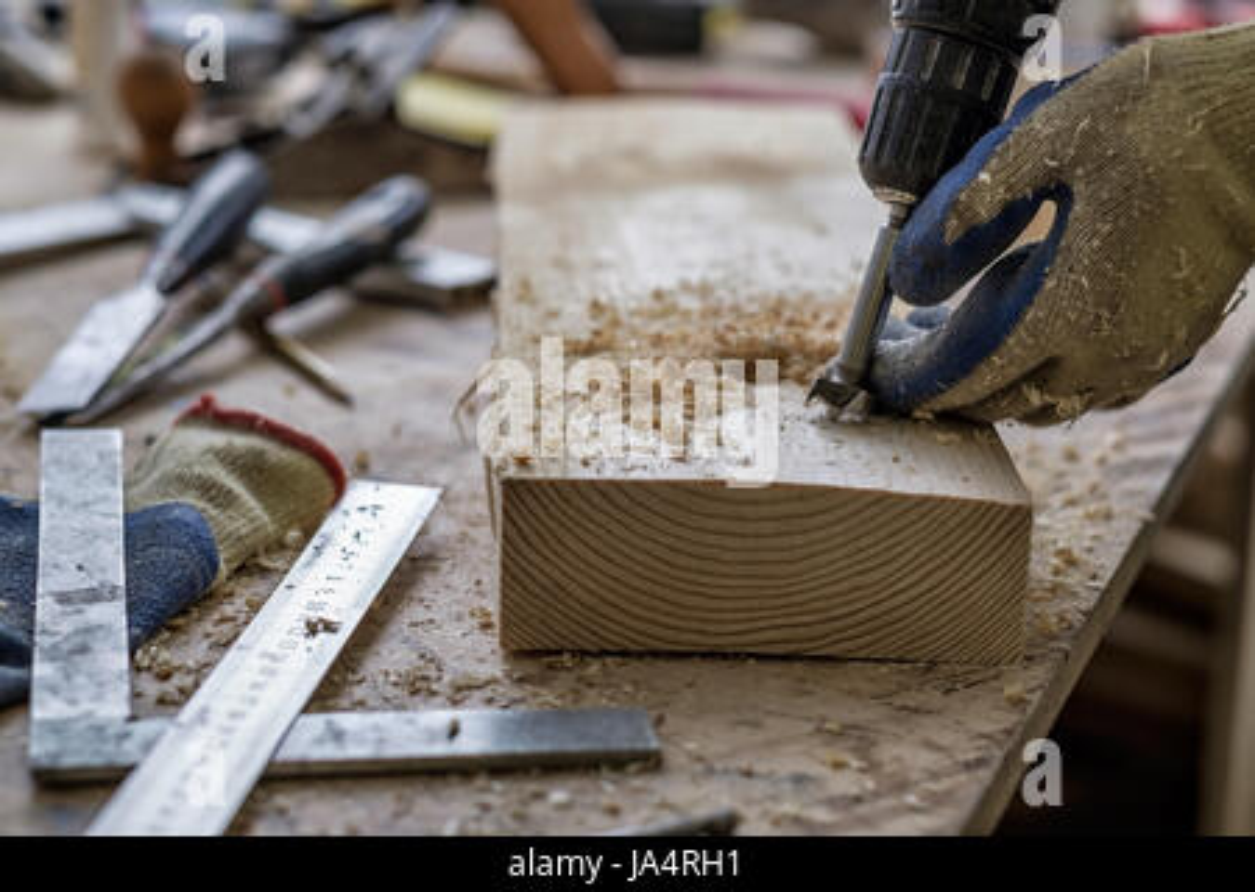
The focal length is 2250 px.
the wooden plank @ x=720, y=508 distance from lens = 686 mm
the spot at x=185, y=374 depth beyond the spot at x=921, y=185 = 214 mm
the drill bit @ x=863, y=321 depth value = 743 mm
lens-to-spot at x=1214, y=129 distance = 659 mm
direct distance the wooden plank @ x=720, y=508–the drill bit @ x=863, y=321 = 96 mm
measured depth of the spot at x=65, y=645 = 680 mm
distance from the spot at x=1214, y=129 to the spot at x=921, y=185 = 96 mm
